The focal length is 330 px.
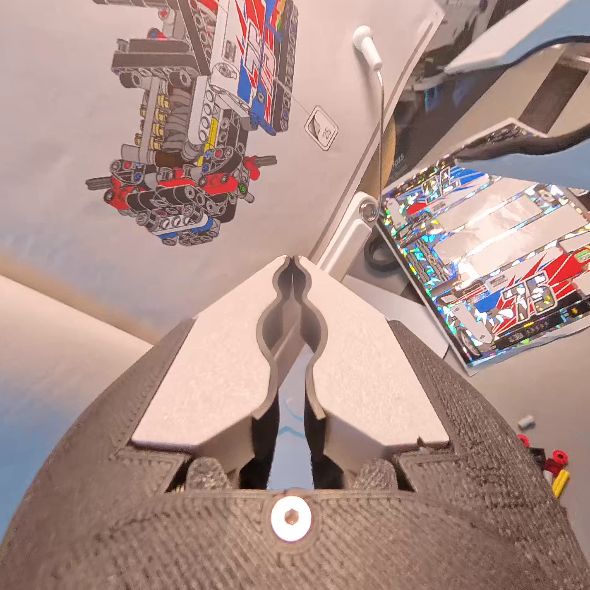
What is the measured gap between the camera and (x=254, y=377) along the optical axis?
0.08 metres

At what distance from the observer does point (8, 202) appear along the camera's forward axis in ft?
0.34

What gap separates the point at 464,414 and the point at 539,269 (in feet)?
0.81

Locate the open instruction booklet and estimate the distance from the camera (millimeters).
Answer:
(25,109), 102 millimeters

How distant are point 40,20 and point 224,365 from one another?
0.12 m

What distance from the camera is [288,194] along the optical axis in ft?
0.48

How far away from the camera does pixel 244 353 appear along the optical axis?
0.09 meters

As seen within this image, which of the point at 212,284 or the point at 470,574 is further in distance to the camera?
the point at 212,284

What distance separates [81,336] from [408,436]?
4.22 inches

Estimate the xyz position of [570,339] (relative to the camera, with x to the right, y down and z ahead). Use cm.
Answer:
(20.0, 3.2, 24.3)

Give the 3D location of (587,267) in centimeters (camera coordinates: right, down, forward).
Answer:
(21.6, -2.1, 24.7)

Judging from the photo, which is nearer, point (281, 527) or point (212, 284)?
point (281, 527)

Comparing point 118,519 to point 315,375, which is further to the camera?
point 315,375

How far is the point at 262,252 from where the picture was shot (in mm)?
141

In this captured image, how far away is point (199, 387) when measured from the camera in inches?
2.99

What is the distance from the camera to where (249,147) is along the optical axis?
0.14 m

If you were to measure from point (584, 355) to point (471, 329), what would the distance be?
72 millimetres

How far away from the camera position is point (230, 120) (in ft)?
0.43

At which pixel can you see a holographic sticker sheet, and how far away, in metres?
(520, 272), 0.264 metres
